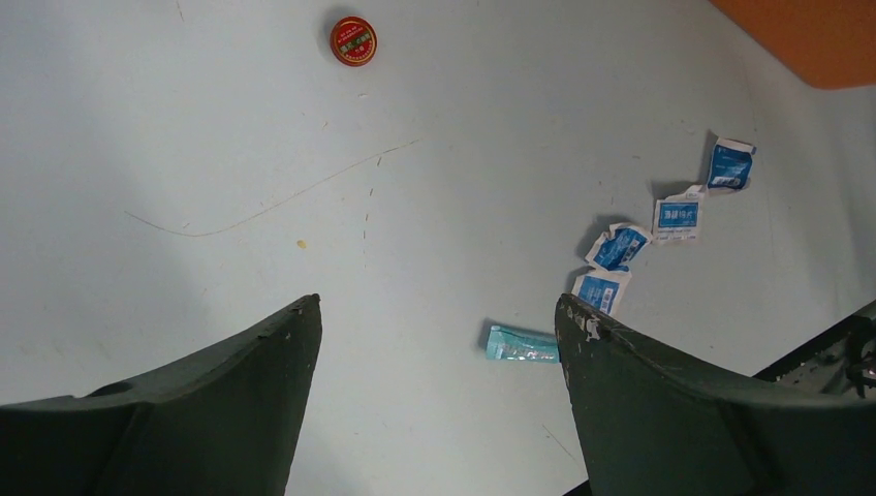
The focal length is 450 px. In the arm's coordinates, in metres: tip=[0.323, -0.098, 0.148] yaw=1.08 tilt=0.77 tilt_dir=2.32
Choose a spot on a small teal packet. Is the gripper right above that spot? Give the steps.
Small teal packet: at (731, 152)
Where the gripper would land: (373, 247)
Error right in the picture: about 0.291 m
Error up in the picture: about 0.062 m
Picture right, in the arm's axes = (cos(yaw), sin(yaw)) = (cos(1.08), sin(1.08)) = (0.471, 0.882)
Picture up, in the arm's axes = (-sin(yaw), cos(yaw)) = (-0.882, 0.471)
Move = error right * picture right + error up * picture up = 0.291 * (0.471, 0.882) + 0.062 * (-0.882, 0.471) = (0.082, 0.286) m
Goal = tip + move = (0.323, -0.098) + (0.082, 0.286) = (0.405, 0.188) m
Length of the move = sqrt(0.082^2 + 0.286^2) = 0.298 m
Lined up (within 0.02 m)? 0.298 >= 0.02, so no
